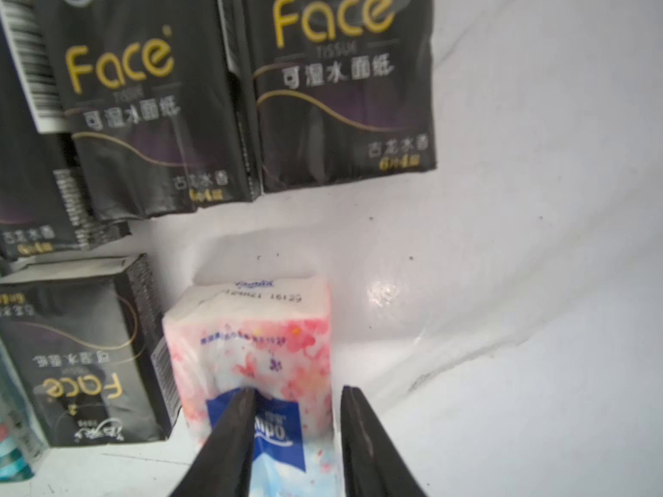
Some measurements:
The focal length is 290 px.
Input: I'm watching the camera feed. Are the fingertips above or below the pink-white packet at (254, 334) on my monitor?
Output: below
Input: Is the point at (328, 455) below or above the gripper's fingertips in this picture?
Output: below
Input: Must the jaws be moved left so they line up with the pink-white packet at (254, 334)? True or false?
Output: true
